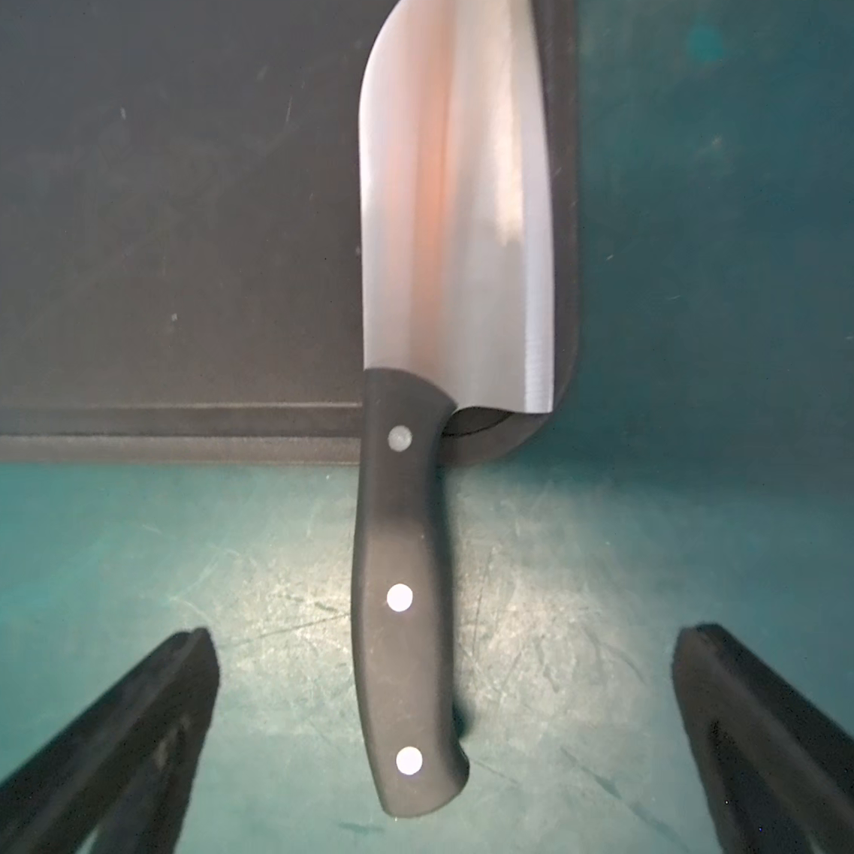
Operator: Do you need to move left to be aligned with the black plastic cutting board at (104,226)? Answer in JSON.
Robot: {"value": true}
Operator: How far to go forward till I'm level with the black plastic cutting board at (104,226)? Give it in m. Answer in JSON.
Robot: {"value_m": 0.139}
